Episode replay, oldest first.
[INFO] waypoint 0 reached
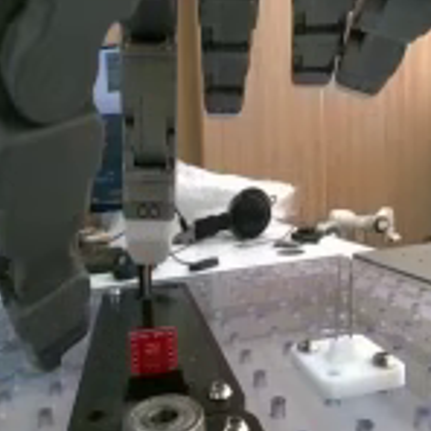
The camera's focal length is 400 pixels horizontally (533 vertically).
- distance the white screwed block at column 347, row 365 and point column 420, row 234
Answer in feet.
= 10.7
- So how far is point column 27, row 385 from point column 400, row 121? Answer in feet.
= 10.5
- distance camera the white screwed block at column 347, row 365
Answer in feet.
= 0.6
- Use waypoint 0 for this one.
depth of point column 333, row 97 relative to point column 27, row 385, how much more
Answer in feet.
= 8.6
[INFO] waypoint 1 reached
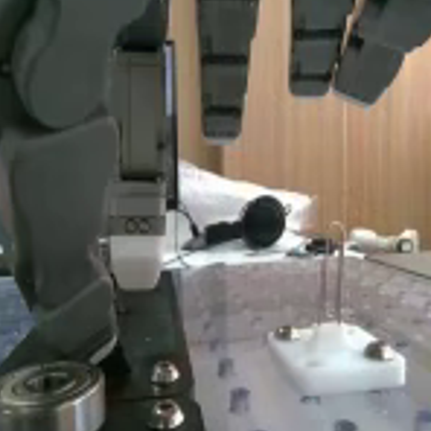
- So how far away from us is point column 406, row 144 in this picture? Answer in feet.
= 9.4
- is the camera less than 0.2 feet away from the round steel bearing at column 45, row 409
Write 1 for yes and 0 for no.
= 0
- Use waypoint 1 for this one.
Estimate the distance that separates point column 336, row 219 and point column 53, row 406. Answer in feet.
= 9.2
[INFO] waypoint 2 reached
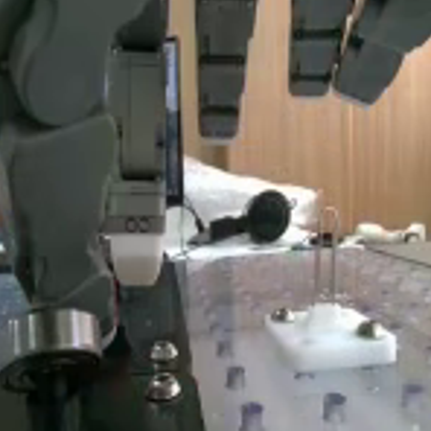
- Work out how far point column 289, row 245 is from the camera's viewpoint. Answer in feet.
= 2.9
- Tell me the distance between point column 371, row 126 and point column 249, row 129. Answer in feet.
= 2.9
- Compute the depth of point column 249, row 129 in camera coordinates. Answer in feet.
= 8.5
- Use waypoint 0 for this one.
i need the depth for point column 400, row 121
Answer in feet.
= 9.8
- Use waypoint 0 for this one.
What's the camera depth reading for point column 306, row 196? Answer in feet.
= 9.2
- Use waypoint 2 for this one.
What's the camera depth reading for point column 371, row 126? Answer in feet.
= 9.1
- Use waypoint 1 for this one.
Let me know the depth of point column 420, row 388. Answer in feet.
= 0.4
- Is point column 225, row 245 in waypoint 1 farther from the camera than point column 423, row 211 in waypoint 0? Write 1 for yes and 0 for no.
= 0
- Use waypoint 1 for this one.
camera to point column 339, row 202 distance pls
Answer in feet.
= 9.0
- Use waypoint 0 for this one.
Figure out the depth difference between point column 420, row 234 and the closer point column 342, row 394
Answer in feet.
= 9.5
